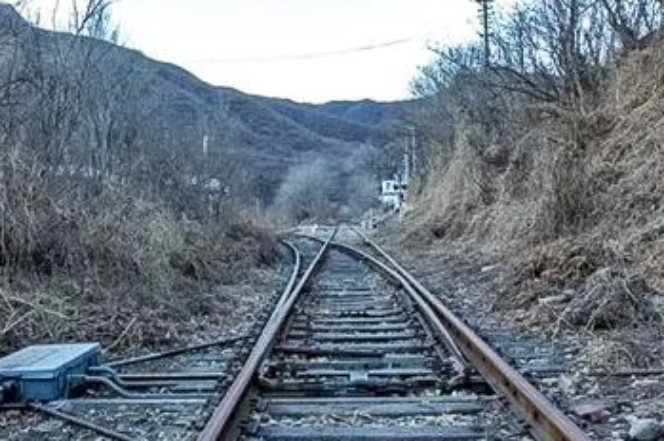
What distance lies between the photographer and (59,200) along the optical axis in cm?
927

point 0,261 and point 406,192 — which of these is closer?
point 0,261

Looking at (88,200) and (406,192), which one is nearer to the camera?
(88,200)

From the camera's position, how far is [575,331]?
761 centimetres

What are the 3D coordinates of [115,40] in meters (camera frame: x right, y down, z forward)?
(-5.23, -4.32, 20.04)

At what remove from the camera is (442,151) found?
3111 centimetres

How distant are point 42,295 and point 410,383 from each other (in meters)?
3.83

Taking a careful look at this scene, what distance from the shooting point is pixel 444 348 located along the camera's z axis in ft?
23.1

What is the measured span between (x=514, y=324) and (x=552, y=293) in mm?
815

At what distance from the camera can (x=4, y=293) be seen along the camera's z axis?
7.52 m

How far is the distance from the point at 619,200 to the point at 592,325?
446cm

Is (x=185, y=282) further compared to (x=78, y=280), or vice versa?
(x=185, y=282)

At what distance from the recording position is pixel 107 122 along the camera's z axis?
14325 mm

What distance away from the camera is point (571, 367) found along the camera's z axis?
628 centimetres

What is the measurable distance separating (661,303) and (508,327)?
1386 mm

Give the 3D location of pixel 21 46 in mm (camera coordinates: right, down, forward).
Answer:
(-4184, -2346, 11129)

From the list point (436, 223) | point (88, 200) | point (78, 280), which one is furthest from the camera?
point (436, 223)

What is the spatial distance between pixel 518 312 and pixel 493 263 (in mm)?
4589

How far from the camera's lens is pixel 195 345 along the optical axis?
766 cm

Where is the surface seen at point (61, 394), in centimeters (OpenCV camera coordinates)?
(-180, 116, 554)

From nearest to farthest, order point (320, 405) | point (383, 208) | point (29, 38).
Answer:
point (320, 405), point (29, 38), point (383, 208)

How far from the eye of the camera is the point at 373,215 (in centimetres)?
4945

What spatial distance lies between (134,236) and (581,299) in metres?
5.40
